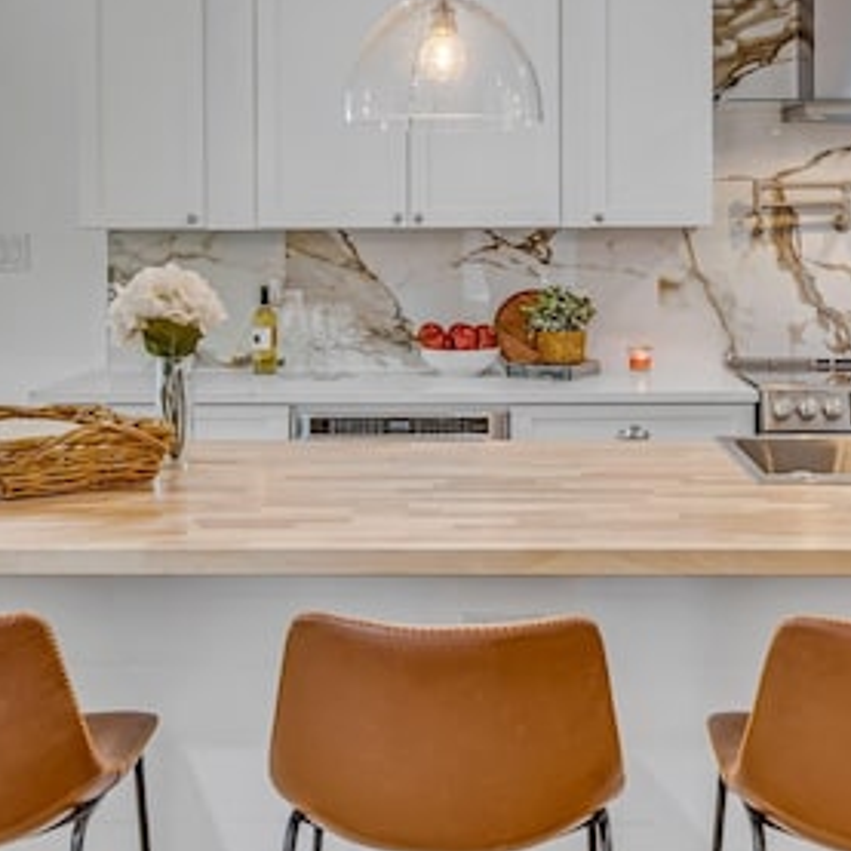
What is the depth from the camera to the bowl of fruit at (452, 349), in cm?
419.1
